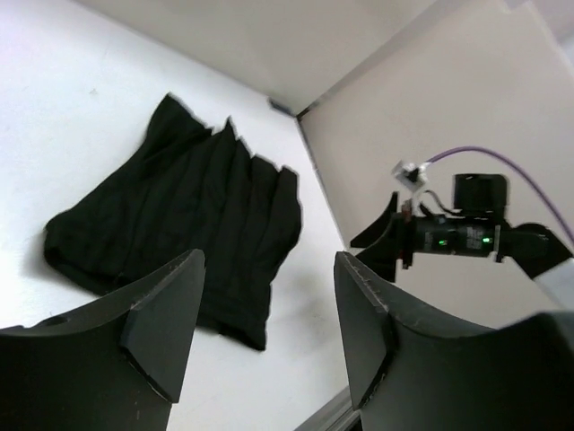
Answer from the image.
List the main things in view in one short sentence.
There is a folded black cloth on a white table, the gripper's two black fingers, and another black robotic device with a cable attached.
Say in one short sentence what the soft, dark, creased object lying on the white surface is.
It is a piece of black fabric, possibly a folded garment.
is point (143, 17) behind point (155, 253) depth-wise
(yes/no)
Yes.
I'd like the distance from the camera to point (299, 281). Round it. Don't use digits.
Sixty-eight centimetres.
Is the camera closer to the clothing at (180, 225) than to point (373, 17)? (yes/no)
Yes.
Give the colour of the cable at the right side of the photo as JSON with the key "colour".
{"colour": "purple"}
